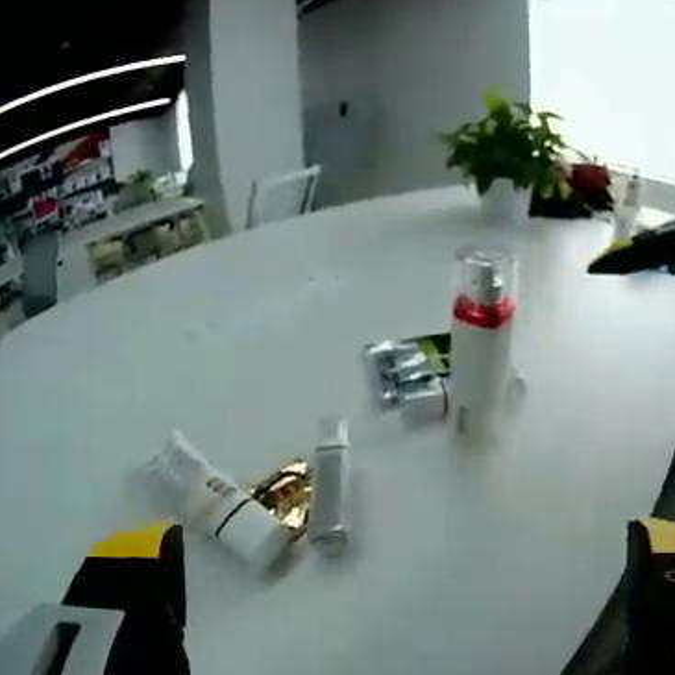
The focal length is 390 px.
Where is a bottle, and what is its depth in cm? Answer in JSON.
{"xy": [487, 270], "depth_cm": 25.0}
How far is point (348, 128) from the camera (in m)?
2.794
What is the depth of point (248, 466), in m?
0.316
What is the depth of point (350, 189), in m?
3.089
